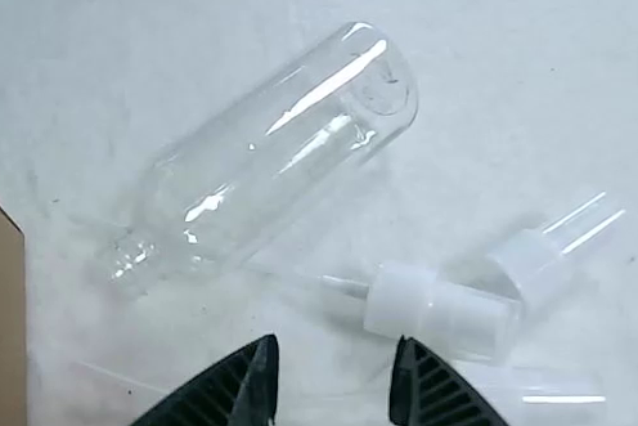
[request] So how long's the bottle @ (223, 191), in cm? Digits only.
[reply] 14.1
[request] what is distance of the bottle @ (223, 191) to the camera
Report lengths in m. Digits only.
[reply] 0.212
